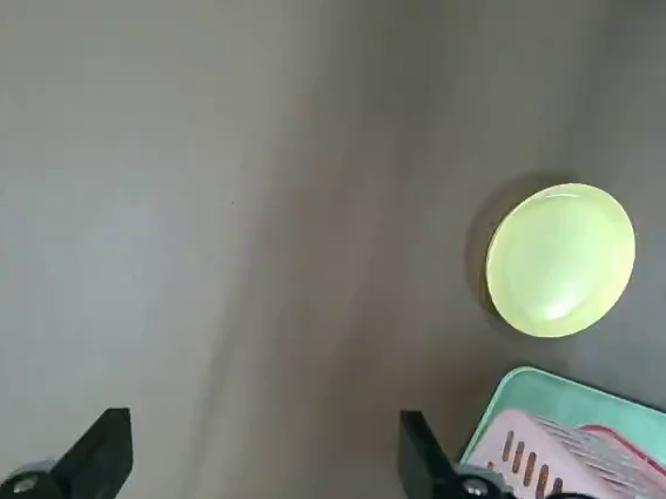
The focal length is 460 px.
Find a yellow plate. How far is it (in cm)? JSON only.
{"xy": [560, 260], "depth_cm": 54.8}
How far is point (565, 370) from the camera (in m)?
0.586
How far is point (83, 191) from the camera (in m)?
0.477
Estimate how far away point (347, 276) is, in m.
0.528
